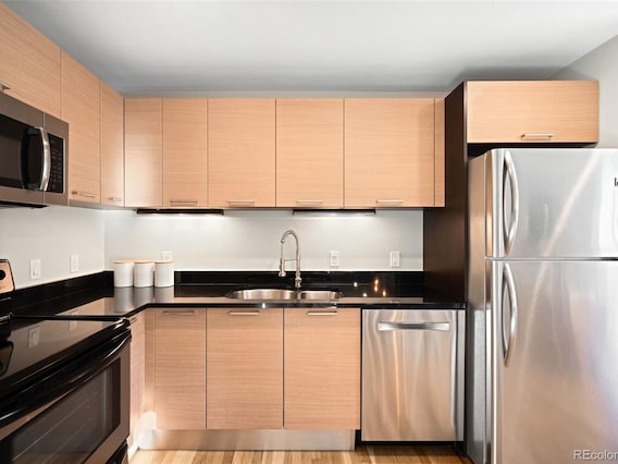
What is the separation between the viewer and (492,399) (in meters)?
2.19

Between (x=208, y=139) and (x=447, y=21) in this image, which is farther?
(x=208, y=139)

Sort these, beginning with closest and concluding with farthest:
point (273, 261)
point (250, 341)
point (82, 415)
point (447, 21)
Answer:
1. point (82, 415)
2. point (447, 21)
3. point (250, 341)
4. point (273, 261)

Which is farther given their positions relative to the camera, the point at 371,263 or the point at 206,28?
the point at 371,263

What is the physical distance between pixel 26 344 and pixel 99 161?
1.24 m

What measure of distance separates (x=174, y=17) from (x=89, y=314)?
147 cm

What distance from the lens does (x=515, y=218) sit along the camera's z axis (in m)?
2.14

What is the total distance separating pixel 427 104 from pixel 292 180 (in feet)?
3.23

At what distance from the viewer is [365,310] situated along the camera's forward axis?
2.41 metres

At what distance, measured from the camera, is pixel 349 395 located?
8.01 feet

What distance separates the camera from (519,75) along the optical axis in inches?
110

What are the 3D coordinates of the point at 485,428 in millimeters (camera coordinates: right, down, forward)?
(925, 1030, 2237)

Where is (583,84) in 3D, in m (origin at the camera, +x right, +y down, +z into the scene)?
(1.54, -0.83, 2.42)

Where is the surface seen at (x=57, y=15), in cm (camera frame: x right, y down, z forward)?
(-118, -101, 193)

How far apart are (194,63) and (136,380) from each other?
1.86 metres

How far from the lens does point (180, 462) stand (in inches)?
92.7

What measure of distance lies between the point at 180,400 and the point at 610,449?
2.28 metres

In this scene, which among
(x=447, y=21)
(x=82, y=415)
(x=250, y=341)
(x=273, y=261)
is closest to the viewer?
(x=82, y=415)

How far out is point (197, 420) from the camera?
2.42m

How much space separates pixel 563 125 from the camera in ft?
8.00

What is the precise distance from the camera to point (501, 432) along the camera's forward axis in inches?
85.7

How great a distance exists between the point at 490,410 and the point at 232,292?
5.40ft

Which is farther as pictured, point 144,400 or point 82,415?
point 144,400
